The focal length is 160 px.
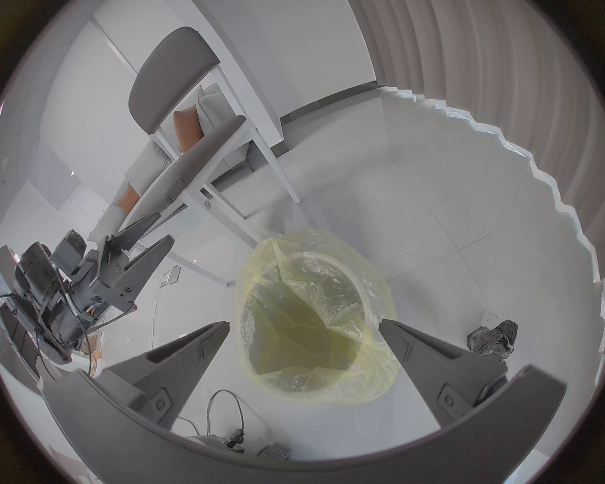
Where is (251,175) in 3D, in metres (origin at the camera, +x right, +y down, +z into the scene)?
(-0.378, -0.501, 1.138)

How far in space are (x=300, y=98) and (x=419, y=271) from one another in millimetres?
1791

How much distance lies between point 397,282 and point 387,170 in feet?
1.583

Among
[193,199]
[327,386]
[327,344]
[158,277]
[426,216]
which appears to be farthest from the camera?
[158,277]

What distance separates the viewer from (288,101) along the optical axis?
131.6 centimetres

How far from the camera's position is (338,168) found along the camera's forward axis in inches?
29.70

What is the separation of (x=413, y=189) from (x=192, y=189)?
0.673 meters

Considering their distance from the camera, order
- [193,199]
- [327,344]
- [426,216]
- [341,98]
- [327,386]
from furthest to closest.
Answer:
[341,98] → [426,216] → [327,344] → [193,199] → [327,386]

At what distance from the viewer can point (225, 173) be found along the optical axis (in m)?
1.433

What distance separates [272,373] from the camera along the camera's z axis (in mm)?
202

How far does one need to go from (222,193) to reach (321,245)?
120.3 cm

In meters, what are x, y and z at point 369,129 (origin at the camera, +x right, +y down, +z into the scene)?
(0.418, -0.692, 0.841)

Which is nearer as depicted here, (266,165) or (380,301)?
(380,301)

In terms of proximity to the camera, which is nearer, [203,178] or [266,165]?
[203,178]

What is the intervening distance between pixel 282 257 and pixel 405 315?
0.347m

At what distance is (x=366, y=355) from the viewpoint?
0.536 feet

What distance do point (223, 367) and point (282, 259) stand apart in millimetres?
538

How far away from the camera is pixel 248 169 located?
48.40 inches

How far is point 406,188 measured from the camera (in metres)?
0.537

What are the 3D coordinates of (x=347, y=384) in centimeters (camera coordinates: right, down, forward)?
(5.5, 17.6, 15.7)

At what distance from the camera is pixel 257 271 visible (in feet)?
0.990

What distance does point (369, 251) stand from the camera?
1.590ft

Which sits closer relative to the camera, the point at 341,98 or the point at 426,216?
the point at 426,216
